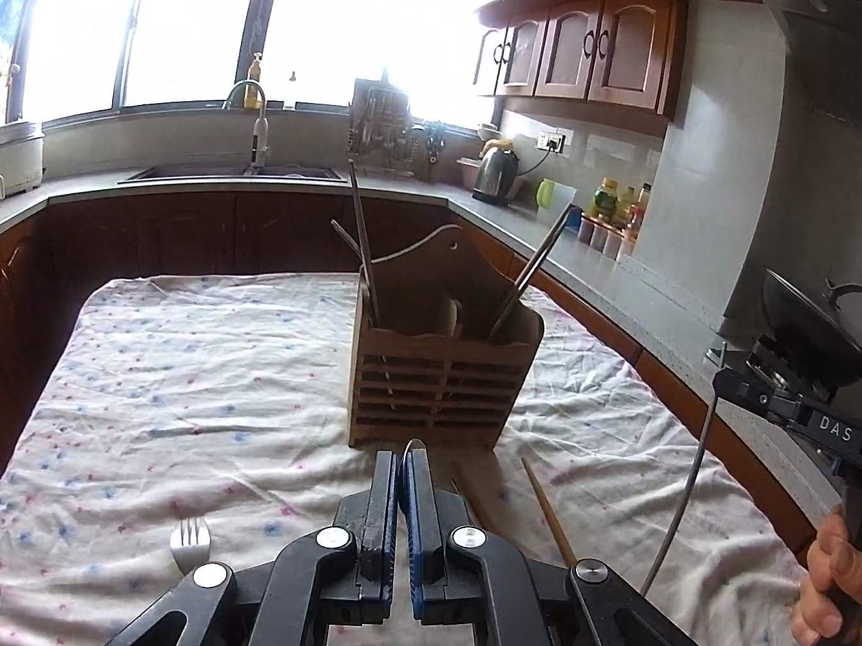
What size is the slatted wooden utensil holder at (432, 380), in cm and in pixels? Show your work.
Physical size ≈ 19.3 cm
Opposite edges: (445, 444), (447, 226)
Size in the image = √((447 - 445)² + (444 - 226)²) = 218 px
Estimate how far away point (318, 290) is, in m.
0.571
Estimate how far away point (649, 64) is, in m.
0.680
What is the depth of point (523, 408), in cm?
43.2
